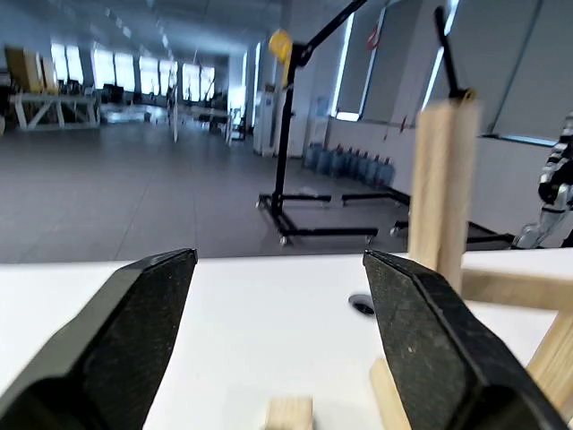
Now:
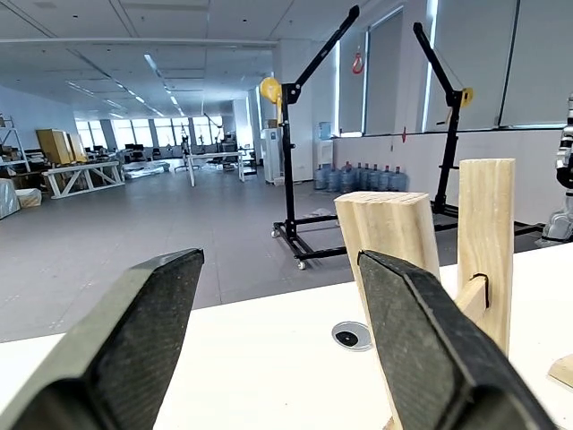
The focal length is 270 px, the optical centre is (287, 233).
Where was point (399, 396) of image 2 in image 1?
on the gripper
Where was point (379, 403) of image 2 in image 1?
hidden
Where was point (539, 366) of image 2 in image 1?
hidden
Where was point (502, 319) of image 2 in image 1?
out of view
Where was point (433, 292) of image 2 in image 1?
on the gripper
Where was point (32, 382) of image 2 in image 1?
on the gripper
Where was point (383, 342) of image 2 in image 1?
on the gripper
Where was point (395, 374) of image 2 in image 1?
on the gripper
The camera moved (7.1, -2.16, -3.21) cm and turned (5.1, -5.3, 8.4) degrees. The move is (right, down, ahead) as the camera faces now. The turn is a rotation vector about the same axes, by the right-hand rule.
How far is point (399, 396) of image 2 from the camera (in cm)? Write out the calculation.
In image 1: it moves with the camera, so can't triangulate
Estimated depth: about 6.9 cm
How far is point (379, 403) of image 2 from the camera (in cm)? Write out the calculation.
In image 1: hidden, so can't triangulate
Estimated depth: about 27.8 cm
